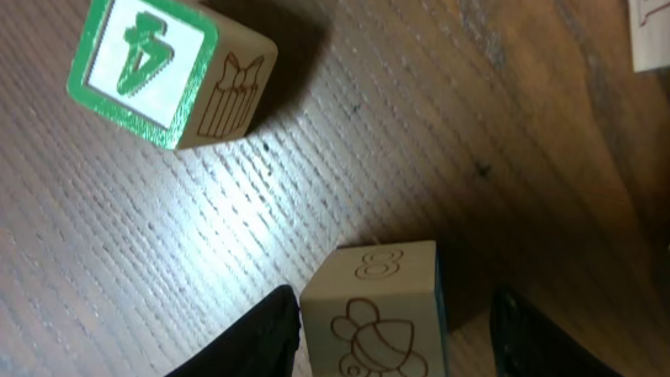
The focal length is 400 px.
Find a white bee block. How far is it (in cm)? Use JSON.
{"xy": [372, 309], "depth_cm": 8.5}
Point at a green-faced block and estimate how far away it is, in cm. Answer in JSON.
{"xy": [170, 73], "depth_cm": 8.4}
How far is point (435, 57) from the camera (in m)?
0.10
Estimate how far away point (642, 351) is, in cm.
10.9
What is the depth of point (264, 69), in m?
0.11
